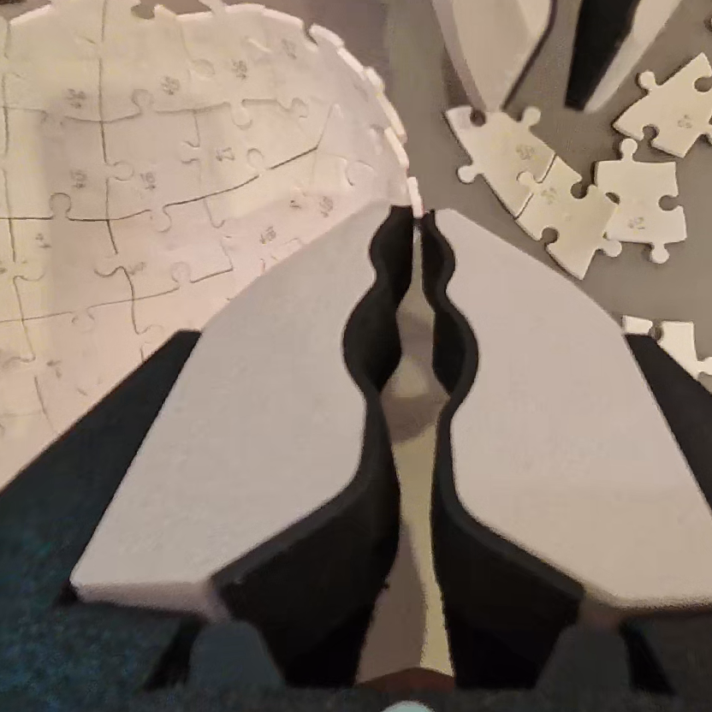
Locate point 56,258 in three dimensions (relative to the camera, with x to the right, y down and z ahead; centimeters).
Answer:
(-8.0, -2.8, 19.3)

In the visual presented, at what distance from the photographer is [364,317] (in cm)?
9.8

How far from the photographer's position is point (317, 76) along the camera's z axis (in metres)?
0.160

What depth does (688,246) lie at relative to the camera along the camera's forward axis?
0.215 meters

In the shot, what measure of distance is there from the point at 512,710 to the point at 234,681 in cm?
2.2

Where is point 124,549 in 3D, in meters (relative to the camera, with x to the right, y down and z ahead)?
(-0.022, 0.018, 0.071)

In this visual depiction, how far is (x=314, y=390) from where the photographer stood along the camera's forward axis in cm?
8.6

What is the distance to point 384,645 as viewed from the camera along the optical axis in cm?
20.7

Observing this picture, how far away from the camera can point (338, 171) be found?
0.565 feet

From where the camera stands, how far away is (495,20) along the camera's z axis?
0.394 ft

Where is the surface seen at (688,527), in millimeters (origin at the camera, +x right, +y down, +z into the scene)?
(34, 17, 69)

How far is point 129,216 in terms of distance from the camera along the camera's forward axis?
19.6 cm

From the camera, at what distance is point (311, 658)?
20.4cm
